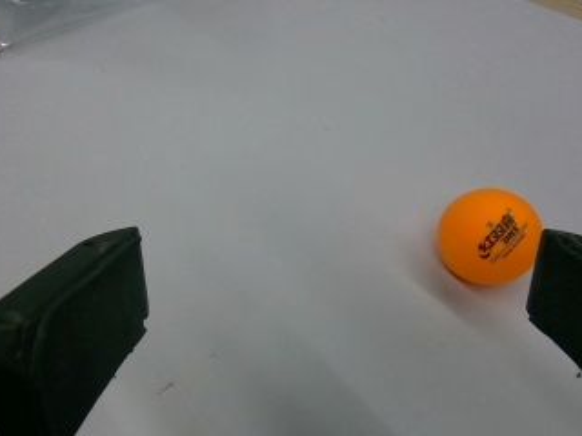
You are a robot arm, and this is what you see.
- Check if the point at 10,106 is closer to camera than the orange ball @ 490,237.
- Nope.
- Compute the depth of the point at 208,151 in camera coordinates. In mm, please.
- 213 millimetres.
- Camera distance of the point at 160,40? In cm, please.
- 27.2 centimetres.
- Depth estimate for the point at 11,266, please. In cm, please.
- 17.1 centimetres.
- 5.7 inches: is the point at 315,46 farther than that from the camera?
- Yep.
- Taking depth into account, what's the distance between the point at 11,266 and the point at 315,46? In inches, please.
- 8.6 inches.
